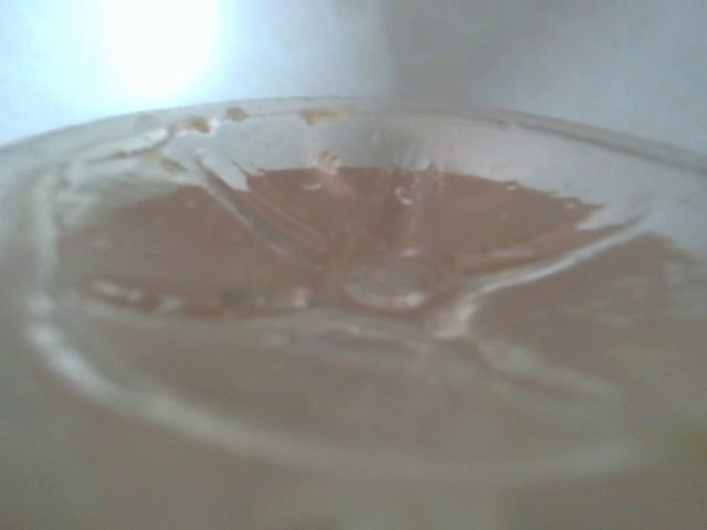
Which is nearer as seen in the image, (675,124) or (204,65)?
(204,65)

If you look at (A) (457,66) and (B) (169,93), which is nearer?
(B) (169,93)

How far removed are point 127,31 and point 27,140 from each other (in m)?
0.123

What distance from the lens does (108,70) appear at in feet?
1.046

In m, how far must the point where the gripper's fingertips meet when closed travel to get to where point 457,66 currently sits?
0.344

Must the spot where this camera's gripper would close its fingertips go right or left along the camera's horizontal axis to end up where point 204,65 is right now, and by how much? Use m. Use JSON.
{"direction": "left", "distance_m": 0.113}

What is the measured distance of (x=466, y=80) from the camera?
0.372 m

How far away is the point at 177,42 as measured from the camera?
31.5cm

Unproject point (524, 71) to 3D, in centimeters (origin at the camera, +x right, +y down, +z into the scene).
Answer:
(15.1, -16.9, 37.7)

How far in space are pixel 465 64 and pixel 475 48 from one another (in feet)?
0.047

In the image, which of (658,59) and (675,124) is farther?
(675,124)

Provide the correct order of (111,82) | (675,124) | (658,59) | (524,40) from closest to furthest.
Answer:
1. (111,82)
2. (524,40)
3. (658,59)
4. (675,124)

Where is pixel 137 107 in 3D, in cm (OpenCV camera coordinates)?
(-16.9, -12.3, 33.8)

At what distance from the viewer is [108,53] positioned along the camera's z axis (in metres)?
0.312

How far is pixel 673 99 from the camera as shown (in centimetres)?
42.7

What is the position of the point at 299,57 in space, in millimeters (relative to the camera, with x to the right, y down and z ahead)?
(-41, -160, 336)

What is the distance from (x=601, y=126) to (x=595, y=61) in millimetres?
70

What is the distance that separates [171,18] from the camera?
305mm

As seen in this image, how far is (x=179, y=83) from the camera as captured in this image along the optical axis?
1.092 ft

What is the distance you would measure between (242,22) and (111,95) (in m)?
0.116

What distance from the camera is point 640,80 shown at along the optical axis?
1.328 ft

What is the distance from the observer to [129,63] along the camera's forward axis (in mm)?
318

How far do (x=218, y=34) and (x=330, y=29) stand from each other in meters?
0.084

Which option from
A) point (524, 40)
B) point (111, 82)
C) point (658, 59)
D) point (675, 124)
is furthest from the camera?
point (675, 124)

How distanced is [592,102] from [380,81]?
0.212 m

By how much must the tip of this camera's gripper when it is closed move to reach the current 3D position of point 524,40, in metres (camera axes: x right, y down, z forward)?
(0.144, -0.217, 0.265)
